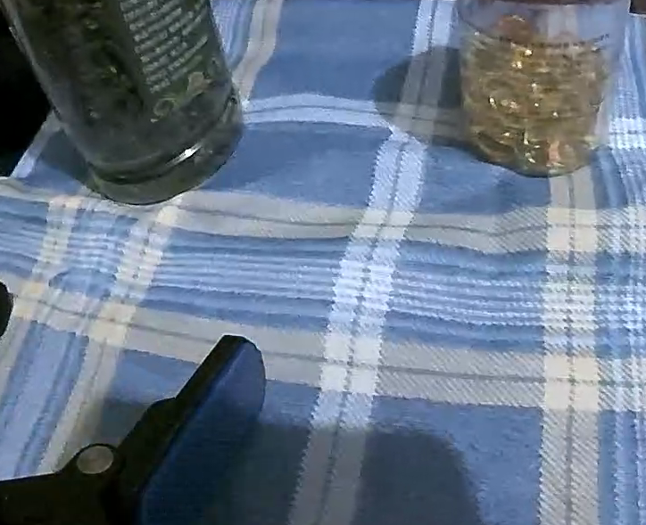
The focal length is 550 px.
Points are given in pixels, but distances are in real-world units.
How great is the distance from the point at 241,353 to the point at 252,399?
0.011 m

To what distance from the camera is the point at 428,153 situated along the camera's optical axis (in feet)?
0.497

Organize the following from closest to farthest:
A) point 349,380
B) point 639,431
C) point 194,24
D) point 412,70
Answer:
point 639,431, point 349,380, point 194,24, point 412,70

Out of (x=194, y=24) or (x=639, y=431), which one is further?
(x=194, y=24)

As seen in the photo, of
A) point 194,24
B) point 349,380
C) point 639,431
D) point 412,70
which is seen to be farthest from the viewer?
point 412,70

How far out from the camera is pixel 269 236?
14.6cm

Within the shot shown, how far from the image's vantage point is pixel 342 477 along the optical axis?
10.6 centimetres

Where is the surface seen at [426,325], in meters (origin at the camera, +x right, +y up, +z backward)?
(0.023, -0.014, -0.121)

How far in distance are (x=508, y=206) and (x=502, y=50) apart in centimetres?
4.0

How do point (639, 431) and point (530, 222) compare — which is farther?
point (530, 222)

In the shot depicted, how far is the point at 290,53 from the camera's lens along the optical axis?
19.3 centimetres

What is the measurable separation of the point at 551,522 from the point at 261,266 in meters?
0.090

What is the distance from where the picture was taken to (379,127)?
0.535 ft

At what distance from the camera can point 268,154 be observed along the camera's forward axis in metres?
0.165

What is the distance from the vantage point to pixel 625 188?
12.6 cm

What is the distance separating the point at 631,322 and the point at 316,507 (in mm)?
79

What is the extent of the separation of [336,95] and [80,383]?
0.118m

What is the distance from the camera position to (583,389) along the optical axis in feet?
0.340

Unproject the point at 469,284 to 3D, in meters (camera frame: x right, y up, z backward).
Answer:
(0.034, -0.005, -0.125)

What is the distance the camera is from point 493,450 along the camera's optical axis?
0.335 feet

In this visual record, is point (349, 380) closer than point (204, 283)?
Yes

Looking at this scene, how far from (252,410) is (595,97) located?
11.2 centimetres

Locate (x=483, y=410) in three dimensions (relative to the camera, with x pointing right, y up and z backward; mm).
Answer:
(31, -31, -107)
